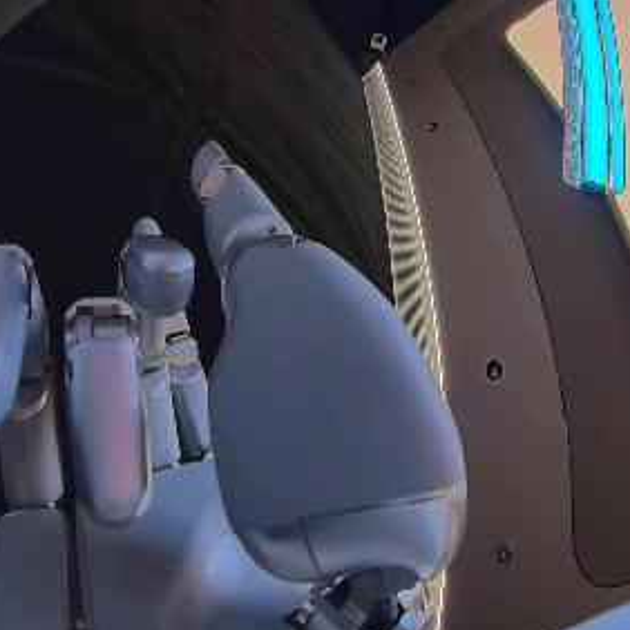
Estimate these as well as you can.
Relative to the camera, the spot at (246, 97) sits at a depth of 43.3 inches.
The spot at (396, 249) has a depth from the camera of 72.2 inches.
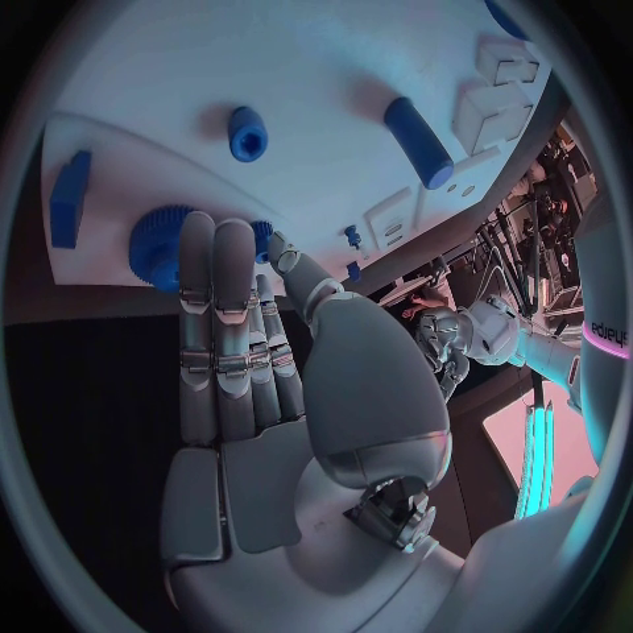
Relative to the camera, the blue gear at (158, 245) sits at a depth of 3.0 inches.
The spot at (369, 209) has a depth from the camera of 6.2 inches.
